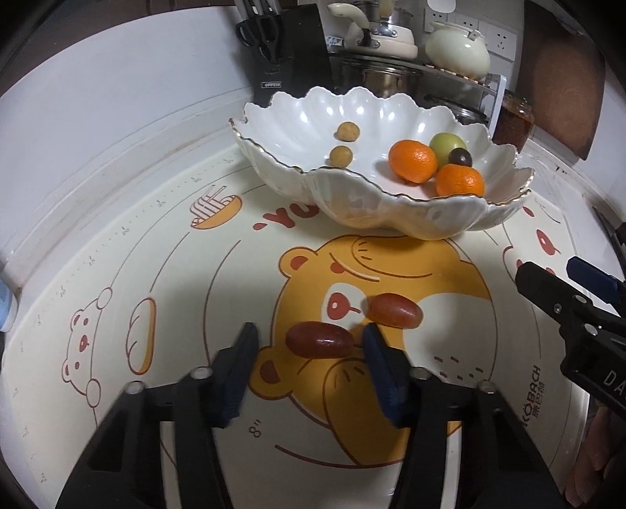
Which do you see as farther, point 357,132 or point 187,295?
point 357,132

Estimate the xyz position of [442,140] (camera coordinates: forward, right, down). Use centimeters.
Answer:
(20.1, 14.0, -13.2)

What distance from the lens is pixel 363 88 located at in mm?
267

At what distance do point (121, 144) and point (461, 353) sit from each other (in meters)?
0.439

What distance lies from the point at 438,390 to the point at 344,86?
1.967 ft

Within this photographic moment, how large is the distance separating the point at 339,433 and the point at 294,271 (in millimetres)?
101

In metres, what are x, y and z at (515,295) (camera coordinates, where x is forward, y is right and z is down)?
(0.137, 0.162, 0.023)

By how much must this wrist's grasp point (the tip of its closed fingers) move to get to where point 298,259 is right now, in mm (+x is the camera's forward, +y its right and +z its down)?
(32, -7, -39)

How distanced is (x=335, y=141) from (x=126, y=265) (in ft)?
0.871

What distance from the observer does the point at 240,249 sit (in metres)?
0.169

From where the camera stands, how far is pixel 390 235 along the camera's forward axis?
0.177 meters

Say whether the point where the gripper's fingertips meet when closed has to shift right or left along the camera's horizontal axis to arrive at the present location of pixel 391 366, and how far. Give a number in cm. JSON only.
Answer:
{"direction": "right", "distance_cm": 3.0}

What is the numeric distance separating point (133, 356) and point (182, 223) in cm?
12.2

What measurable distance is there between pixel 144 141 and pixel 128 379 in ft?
1.053

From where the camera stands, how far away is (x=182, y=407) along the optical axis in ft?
0.186

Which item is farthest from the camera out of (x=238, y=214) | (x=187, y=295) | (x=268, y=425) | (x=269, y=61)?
(x=269, y=61)

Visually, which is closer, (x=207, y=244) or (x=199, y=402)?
(x=199, y=402)

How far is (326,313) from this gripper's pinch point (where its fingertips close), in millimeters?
13

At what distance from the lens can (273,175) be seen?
13.8 centimetres

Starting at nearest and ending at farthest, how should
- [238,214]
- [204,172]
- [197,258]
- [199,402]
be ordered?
[199,402] → [197,258] → [238,214] → [204,172]

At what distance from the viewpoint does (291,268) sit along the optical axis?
0.158 metres

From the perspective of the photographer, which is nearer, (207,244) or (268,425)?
(268,425)

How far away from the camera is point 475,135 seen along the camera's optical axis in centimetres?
21.1

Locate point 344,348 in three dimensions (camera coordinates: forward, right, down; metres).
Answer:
(0.112, 0.017, 0.040)

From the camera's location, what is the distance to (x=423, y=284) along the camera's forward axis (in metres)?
0.148

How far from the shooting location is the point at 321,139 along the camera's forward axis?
0.265 m

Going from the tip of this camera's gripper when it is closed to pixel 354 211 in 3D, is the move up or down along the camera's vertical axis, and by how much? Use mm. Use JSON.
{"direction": "up", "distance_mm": 63}
